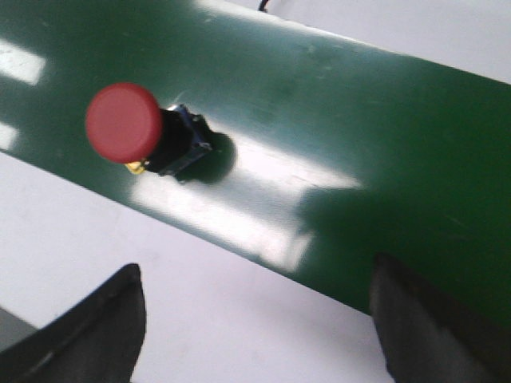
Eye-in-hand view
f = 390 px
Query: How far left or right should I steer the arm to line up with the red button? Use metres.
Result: 0.052 m to the left, more or less.
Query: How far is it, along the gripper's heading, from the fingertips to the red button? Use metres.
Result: I'd say 0.050 m.
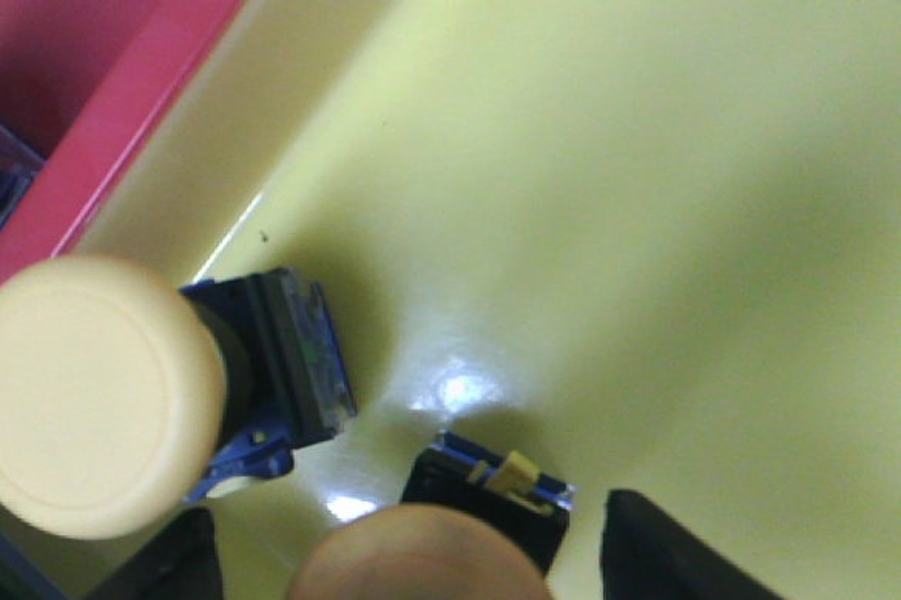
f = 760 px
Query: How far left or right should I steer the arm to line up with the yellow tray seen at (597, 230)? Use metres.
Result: 0.039 m to the right, more or less.
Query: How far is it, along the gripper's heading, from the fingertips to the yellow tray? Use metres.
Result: I'd say 0.066 m.
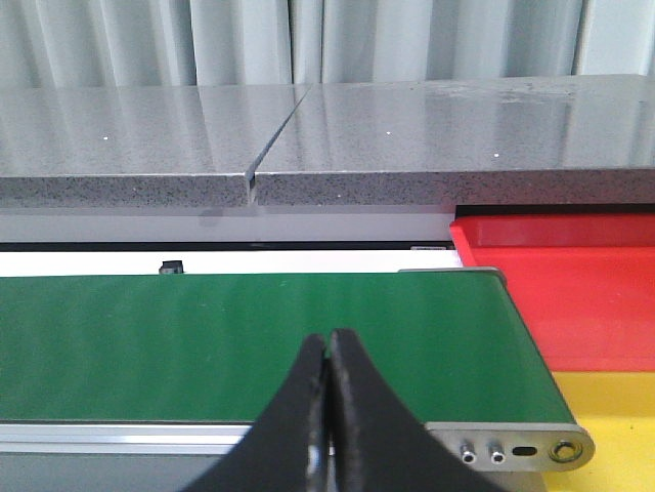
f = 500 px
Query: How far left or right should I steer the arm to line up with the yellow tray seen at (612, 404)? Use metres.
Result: 0.184 m to the right, more or less.
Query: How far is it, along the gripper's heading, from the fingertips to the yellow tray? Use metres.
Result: I'd say 0.176 m.
